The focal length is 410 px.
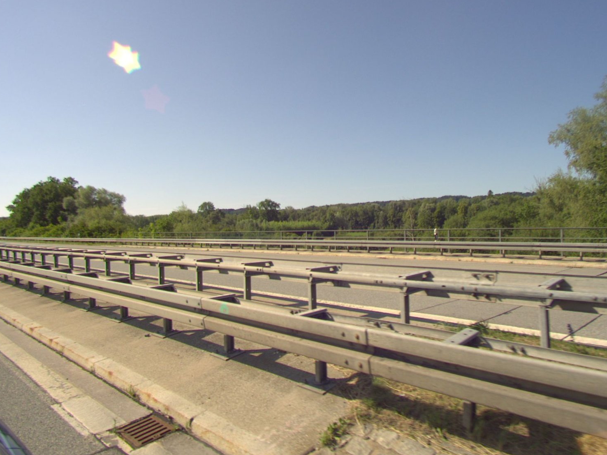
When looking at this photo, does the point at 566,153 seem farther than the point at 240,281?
Yes

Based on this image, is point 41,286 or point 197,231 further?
point 197,231

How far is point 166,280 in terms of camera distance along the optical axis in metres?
10.4

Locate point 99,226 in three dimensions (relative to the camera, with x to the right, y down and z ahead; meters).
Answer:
(-34.33, -0.18, 71.09)

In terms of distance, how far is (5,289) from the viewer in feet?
34.2

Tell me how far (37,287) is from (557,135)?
126 ft

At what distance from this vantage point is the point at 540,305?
3255 mm

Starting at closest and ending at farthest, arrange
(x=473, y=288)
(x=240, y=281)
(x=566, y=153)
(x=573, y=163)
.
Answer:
(x=473, y=288) < (x=240, y=281) < (x=566, y=153) < (x=573, y=163)

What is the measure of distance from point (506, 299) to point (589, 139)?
34.7m

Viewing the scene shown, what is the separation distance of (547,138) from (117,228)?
65.3m

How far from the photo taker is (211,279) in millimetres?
10550

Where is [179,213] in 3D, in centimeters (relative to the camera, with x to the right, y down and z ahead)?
(-1552, -168, 5217)

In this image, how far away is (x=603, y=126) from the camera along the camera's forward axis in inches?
1208

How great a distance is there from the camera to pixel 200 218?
52.9 m

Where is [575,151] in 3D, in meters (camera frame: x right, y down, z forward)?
(20.49, -5.60, 29.91)

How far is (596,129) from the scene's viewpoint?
30987 millimetres

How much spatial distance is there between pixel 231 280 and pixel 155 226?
154 ft

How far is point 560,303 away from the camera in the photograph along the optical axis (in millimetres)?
3486

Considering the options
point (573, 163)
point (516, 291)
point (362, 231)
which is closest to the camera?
point (516, 291)

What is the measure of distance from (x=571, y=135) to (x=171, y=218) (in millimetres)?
43757

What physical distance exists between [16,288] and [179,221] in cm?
4172

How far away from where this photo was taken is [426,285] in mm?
3888

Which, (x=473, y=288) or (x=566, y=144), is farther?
(x=566, y=144)
